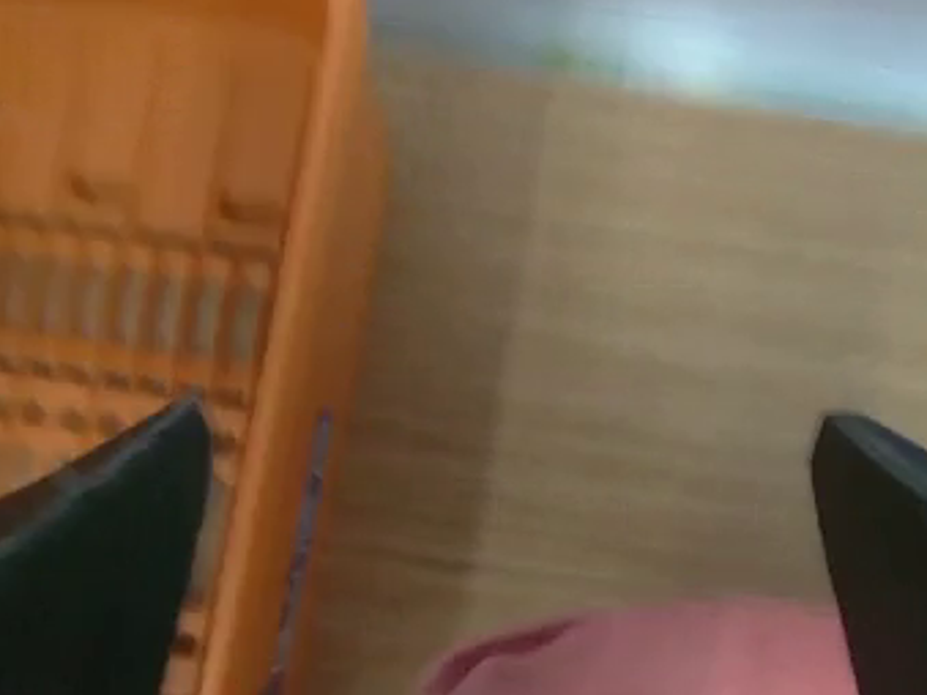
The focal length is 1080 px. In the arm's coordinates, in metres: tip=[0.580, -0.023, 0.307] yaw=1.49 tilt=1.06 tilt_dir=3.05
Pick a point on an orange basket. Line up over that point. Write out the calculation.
Orange basket: at (337, 231)
Where the gripper would land: (508, 462)
Error right in the picture ≈ -0.048 m
Error up in the picture ≈ 0.059 m
Picture right, in the arm's axes = (cos(yaw), sin(yaw)) = (cos(1.49), sin(1.49)) = (0.081, 0.997)
Picture up, in the arm's axes = (-sin(yaw), cos(yaw)) = (-0.997, 0.081)
Move = error right × picture right + error up × picture up = -0.048 × (0.081, 0.997) + 0.059 × (-0.997, 0.081) = (-0.063, -0.043) m
Goal = tip + move = (0.580, -0.023) + (-0.063, -0.043) = (0.517, -0.066) m
Distance to move = √((-0.063)² + (-0.043)²) = 0.076 m
Lined up already (within 0.02 m)? 0.076 ≥ 0.02, so no
